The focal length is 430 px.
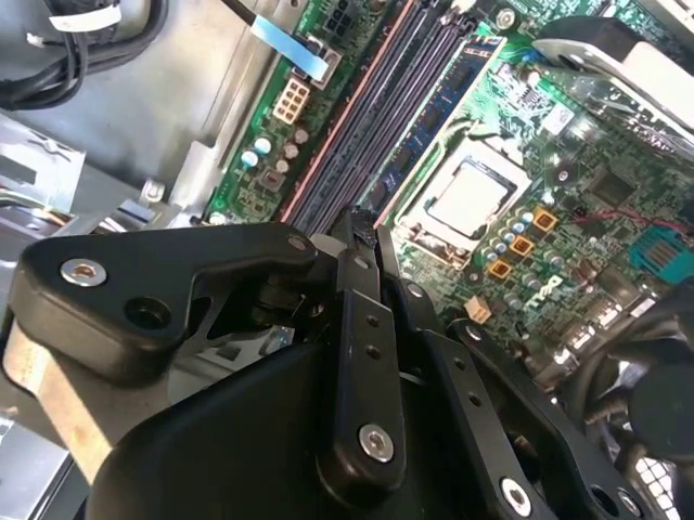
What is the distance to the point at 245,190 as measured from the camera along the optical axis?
231 millimetres

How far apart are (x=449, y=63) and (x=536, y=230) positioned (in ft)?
0.351

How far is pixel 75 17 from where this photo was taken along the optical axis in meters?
0.162

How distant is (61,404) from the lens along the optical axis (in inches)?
2.56

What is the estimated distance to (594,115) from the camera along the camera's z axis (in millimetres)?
215

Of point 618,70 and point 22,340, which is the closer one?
point 22,340

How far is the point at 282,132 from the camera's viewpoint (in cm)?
21.4

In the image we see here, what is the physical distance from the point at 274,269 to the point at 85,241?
0.040m

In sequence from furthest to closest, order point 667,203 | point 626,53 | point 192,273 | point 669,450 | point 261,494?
1. point 667,203
2. point 669,450
3. point 626,53
4. point 192,273
5. point 261,494

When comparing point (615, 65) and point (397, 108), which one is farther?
point (397, 108)

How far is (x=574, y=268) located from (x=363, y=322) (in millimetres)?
214

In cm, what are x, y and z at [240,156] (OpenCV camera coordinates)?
(-5.5, -5.3, 22.2)

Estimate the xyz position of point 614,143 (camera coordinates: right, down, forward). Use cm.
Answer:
(14.0, -6.0, 22.1)

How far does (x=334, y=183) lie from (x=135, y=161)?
0.114 m

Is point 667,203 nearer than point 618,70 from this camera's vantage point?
No

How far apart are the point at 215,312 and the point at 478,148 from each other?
171 millimetres

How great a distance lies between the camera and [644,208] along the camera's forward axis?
240mm

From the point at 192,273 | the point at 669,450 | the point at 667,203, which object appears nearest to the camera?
the point at 192,273

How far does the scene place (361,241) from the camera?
0.466 ft

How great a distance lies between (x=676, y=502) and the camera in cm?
17.1

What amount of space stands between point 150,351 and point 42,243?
27mm

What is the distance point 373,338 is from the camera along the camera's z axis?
0.088 metres

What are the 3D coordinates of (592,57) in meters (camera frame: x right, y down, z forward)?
(0.083, -0.068, 0.143)
